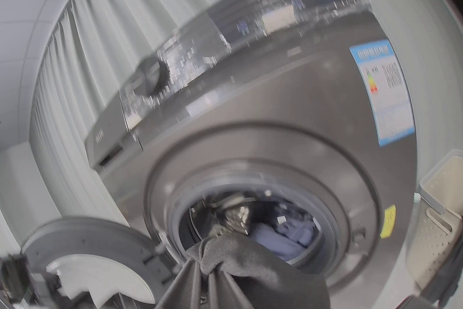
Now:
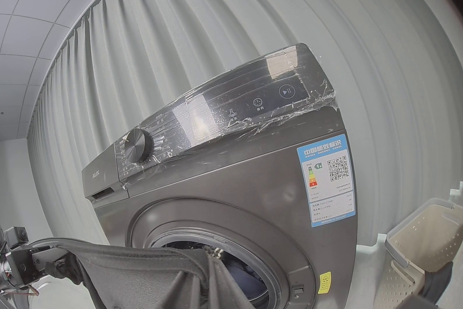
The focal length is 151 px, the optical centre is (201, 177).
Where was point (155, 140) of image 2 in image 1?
[172, 65]
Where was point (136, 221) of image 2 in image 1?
[154, 180]
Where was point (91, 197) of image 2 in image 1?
[98, 166]
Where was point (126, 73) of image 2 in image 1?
[119, 47]
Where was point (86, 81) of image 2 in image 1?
[78, 66]
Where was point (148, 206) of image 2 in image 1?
[168, 154]
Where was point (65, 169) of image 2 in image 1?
[71, 161]
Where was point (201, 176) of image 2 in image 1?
[239, 92]
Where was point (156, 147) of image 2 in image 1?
[174, 72]
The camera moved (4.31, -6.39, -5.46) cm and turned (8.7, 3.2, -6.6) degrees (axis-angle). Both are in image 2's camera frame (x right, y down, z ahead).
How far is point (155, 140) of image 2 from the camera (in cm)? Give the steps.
Same point in image 1: (172, 65)
Lens distortion: too large to triangulate
Estimated depth: about 23.6 cm
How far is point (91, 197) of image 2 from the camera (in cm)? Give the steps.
Same point in image 1: (98, 166)
Lens distortion: too large to triangulate
Estimated depth: about 37.1 cm
